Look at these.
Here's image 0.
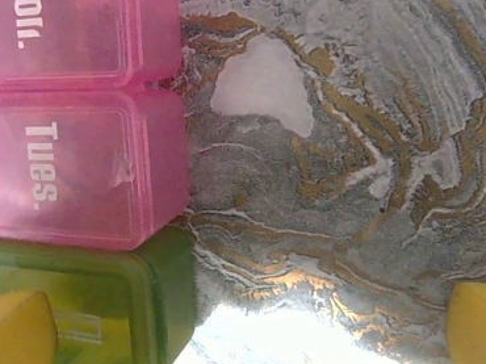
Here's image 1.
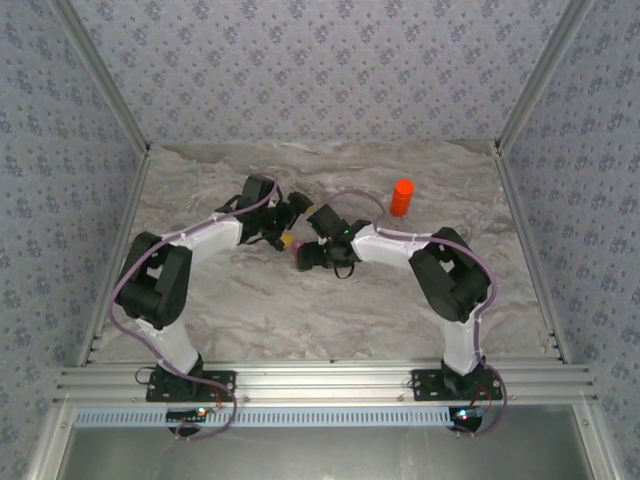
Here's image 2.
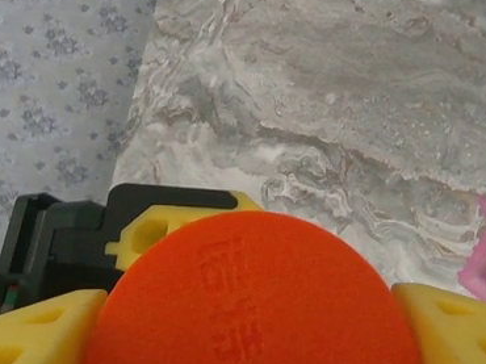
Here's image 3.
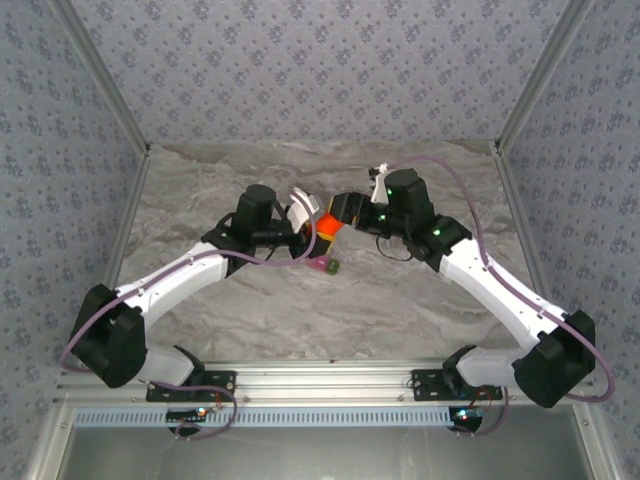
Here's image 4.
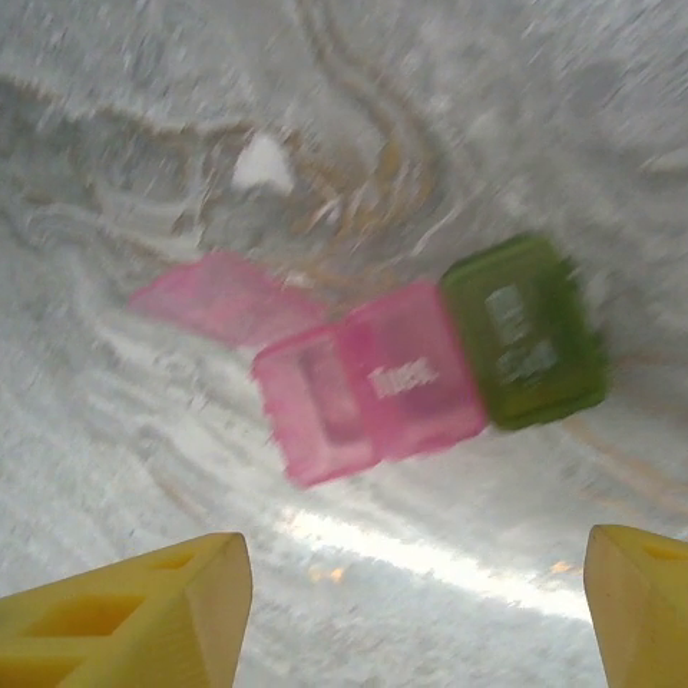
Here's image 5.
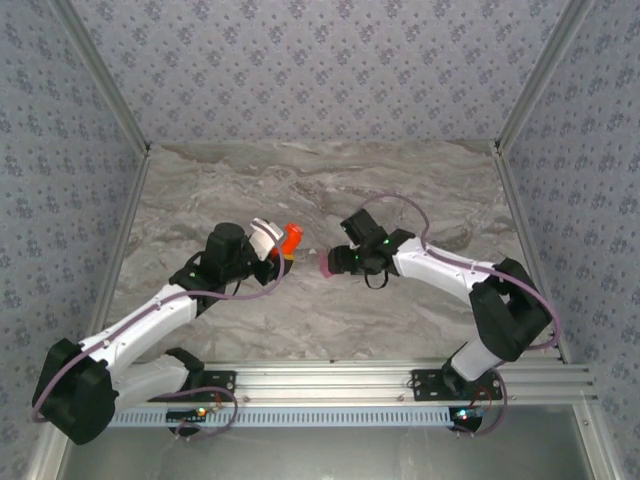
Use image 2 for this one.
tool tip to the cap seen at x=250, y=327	16 millimeters.
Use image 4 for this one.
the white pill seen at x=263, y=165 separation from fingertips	128 millimeters.
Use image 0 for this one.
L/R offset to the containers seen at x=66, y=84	32 millimeters to the left.
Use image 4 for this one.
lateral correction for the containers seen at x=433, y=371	4 millimeters to the right.
